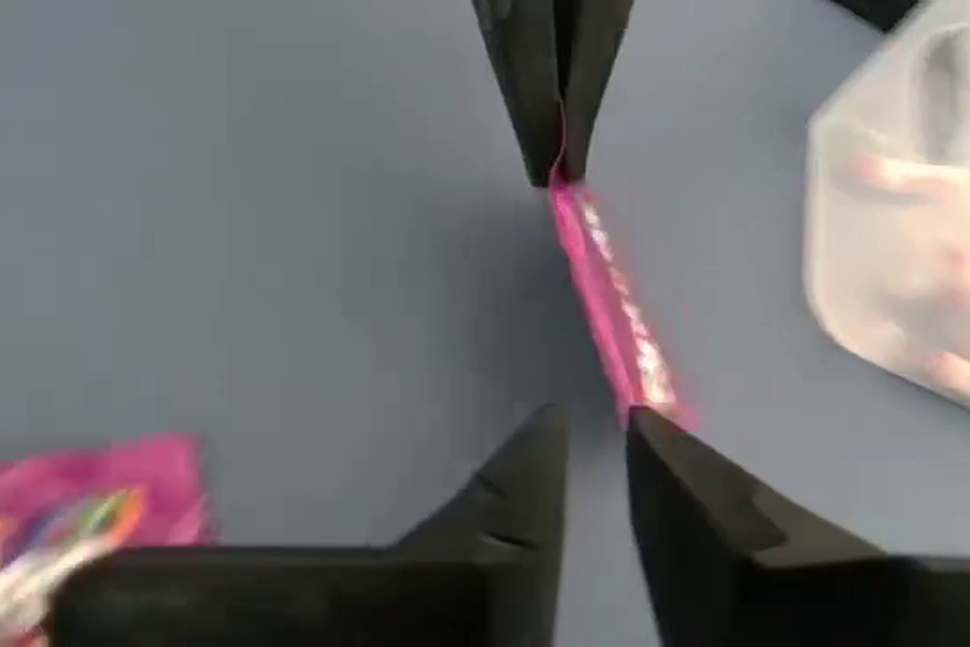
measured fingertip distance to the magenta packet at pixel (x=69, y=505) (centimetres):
9.4
